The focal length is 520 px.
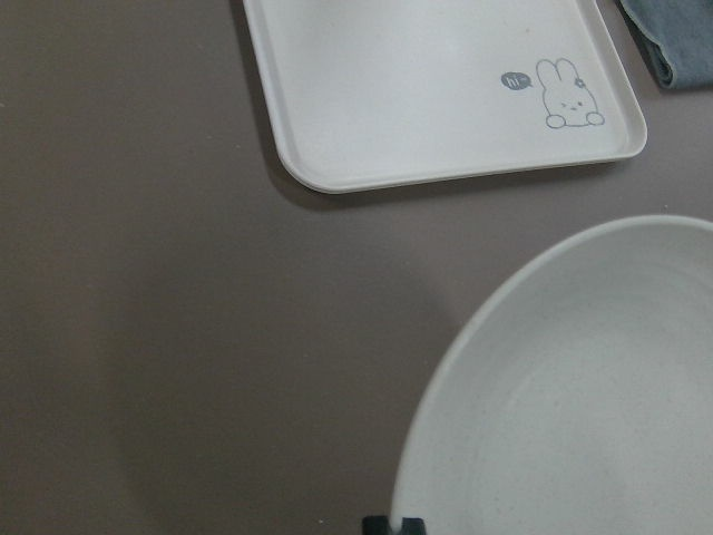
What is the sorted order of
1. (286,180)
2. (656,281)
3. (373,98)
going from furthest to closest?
(373,98), (286,180), (656,281)

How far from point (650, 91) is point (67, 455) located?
510mm

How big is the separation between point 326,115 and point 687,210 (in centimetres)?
30.9

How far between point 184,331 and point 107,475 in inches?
3.01

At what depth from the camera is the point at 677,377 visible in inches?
7.59

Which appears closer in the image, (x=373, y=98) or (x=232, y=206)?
(x=232, y=206)

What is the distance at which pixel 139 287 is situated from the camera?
276mm

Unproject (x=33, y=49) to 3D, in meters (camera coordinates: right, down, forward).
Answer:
(-0.184, -0.126, 0.293)

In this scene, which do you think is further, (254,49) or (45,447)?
(254,49)

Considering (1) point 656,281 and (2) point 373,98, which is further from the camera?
(2) point 373,98

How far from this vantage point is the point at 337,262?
315 millimetres

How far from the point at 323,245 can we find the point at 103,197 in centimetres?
12.5

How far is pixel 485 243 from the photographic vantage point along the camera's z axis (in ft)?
1.158

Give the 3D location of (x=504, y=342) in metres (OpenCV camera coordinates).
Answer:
(0.050, 0.025, 0.177)

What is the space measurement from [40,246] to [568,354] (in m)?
0.255

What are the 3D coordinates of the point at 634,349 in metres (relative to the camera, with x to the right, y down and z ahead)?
(0.102, 0.029, 0.190)

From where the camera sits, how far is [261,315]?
29.2cm

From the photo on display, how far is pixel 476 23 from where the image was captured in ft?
1.339

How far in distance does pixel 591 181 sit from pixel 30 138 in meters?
0.378

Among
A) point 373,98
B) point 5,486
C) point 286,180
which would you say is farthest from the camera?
point 373,98

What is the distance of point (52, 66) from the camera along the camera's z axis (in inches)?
11.58

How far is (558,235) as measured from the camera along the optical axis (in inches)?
14.77

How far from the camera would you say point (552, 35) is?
17.01 inches
